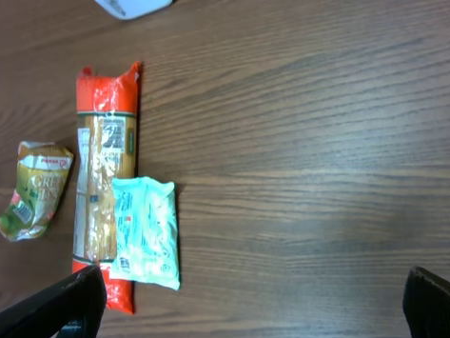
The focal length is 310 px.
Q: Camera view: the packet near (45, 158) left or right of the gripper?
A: left
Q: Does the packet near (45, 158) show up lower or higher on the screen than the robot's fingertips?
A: higher
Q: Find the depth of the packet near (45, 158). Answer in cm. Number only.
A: 39.9
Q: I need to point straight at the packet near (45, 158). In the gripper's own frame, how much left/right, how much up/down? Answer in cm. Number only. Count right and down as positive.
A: [-27.3, 8.1]
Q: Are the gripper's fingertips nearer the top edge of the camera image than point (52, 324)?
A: yes
